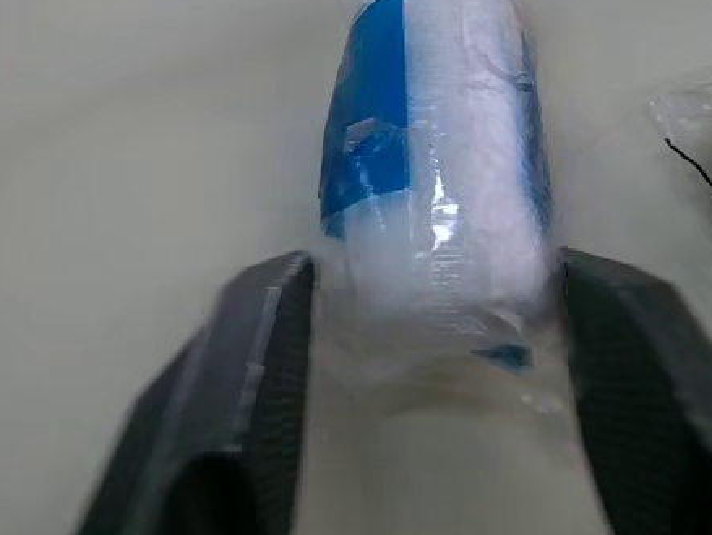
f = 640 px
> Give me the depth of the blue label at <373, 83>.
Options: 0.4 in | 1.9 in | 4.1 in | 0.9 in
4.1 in
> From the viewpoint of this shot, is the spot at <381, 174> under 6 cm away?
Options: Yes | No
No
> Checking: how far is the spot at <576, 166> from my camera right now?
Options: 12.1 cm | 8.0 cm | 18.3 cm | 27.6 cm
12.1 cm
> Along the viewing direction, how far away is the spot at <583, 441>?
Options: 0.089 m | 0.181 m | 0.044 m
0.089 m
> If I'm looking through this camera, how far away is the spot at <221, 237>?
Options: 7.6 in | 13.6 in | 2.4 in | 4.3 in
4.3 in
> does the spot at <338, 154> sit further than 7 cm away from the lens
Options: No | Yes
Yes
